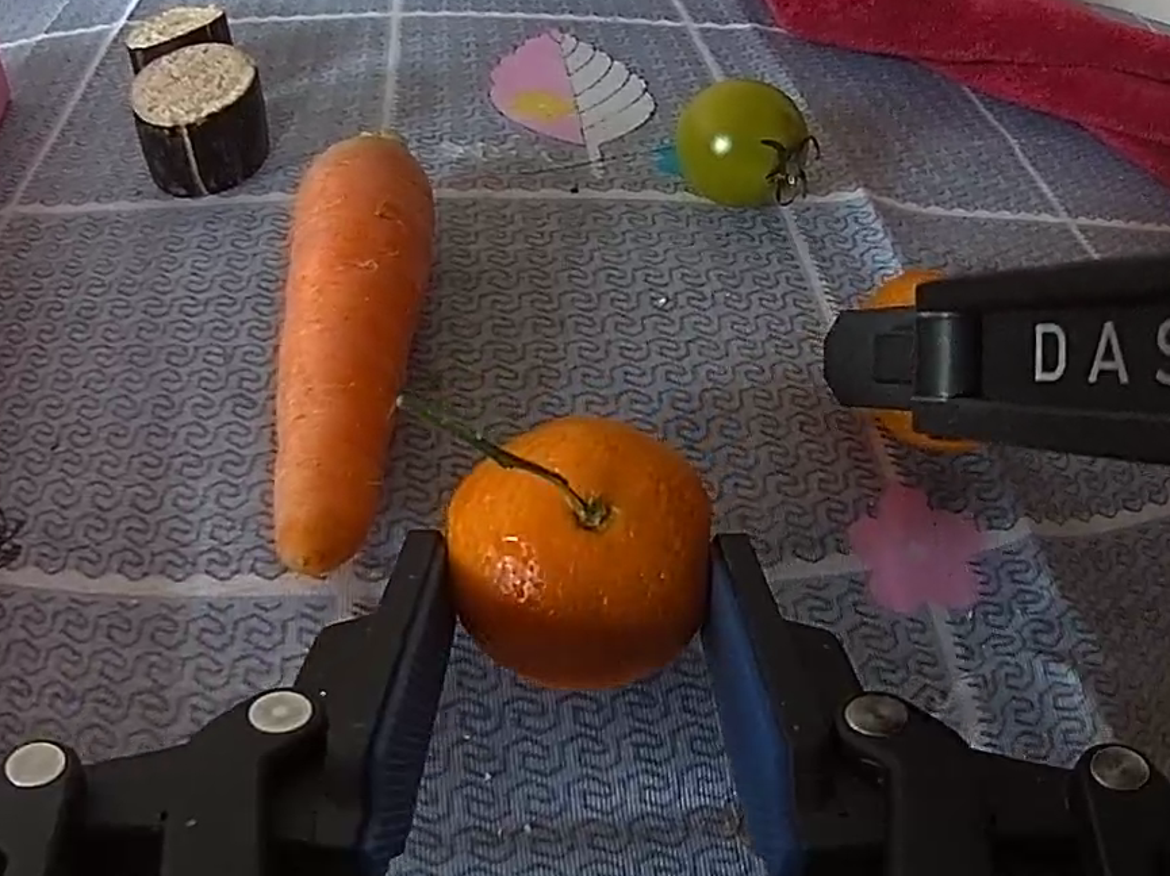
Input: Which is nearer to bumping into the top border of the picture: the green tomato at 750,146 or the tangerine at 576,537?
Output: the green tomato
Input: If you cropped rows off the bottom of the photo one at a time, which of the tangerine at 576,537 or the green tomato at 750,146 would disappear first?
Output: the tangerine
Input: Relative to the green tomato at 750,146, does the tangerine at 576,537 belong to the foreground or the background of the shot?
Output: the foreground
